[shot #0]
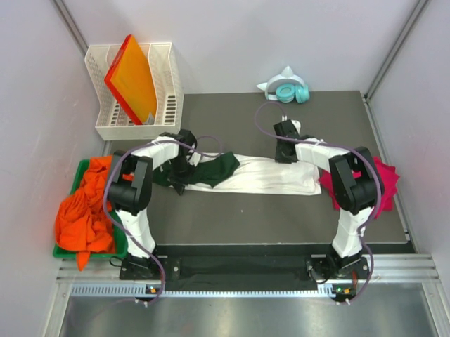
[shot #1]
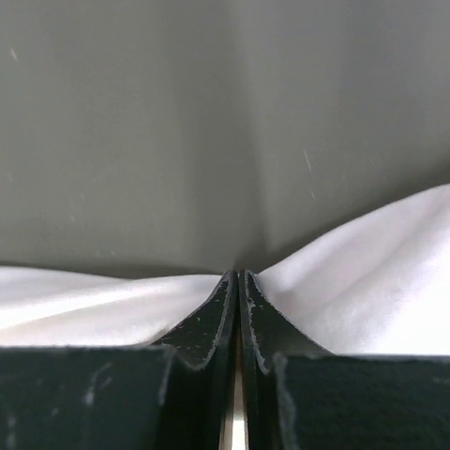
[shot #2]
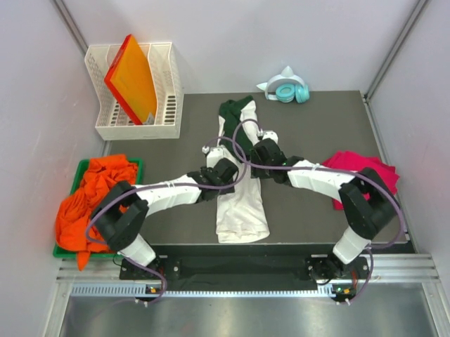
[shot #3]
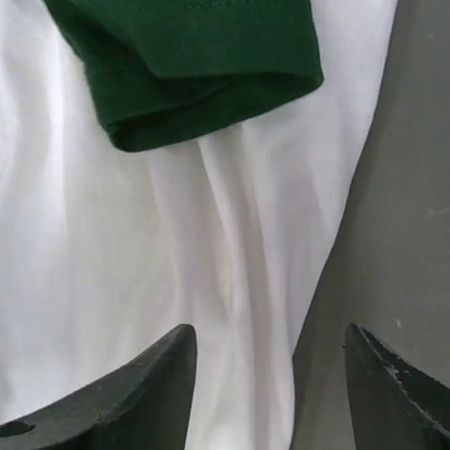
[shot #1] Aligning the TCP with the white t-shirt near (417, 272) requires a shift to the right.
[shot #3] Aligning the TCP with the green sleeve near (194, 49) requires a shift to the left.
